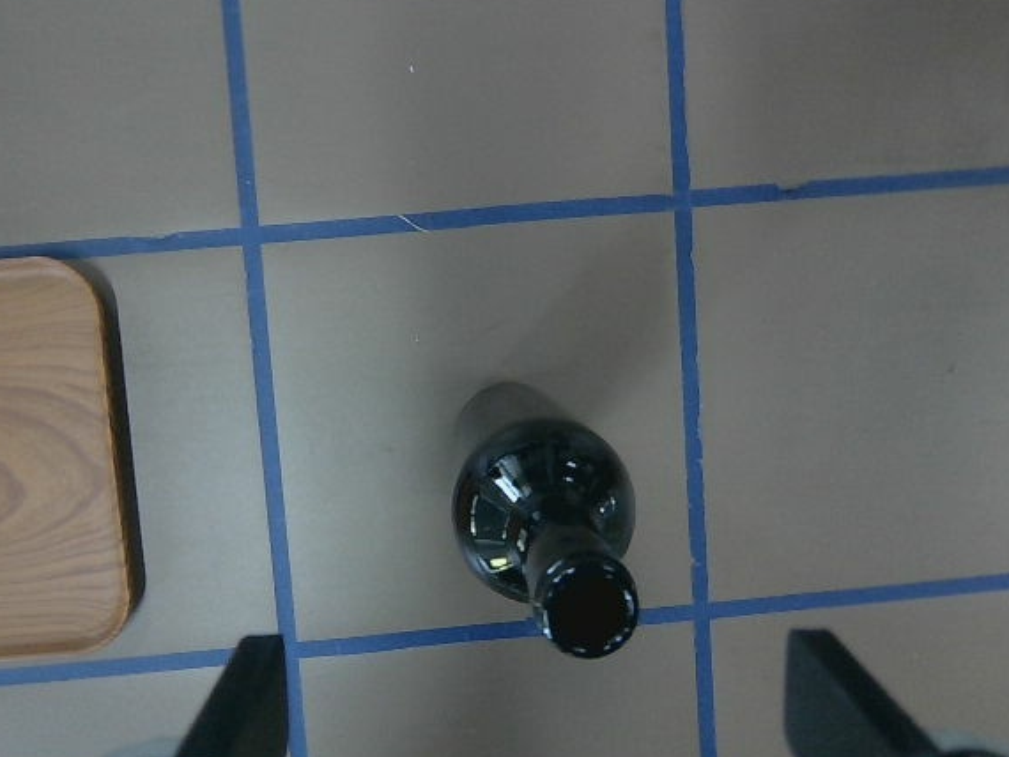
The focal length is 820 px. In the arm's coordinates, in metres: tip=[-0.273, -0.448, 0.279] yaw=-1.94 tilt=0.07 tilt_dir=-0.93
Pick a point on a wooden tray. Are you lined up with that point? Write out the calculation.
Wooden tray: pixel (11, 524)
Going straight down, the gripper lands at: (489, 494)
Gap right in the picture ≈ -0.263 m
Gap up in the picture ≈ -0.048 m
Picture right, in the arm's axes = (cos(yaw), sin(yaw)) = (cos(-1.94), sin(-1.94)) = (-0.361, -0.933)
Picture up, in the arm's axes = (-sin(yaw), cos(yaw)) = (0.933, -0.361)
Move = gap right · picture right + gap up · picture up = -0.263 · (-0.361, -0.933) + (-0.048) · (0.933, -0.361) = (0.050, 0.263) m
Target = tip + move = (-0.273, -0.448) + (0.050, 0.263) = (-0.223, -0.185) m
Length of the move = √(0.050² + 0.263²) = 0.268 m
Lined up (within 0.02 m)? 0.268 ≥ 0.02, so no
